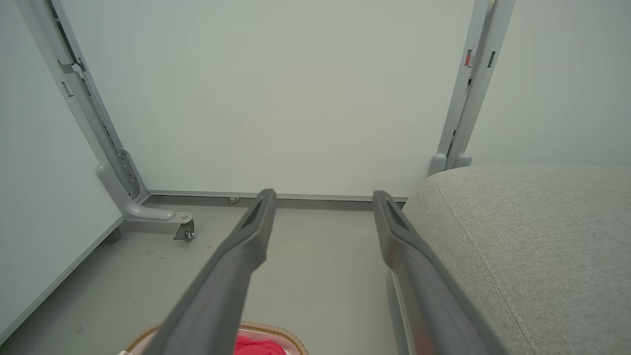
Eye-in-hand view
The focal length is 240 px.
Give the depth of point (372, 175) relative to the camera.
Approximately 74.6 cm

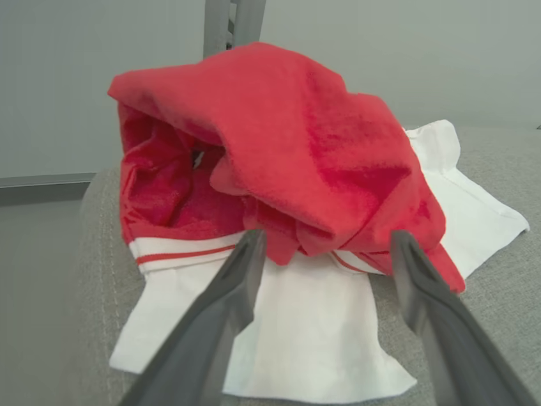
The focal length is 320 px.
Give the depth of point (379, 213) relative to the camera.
Approximately 14.9 cm

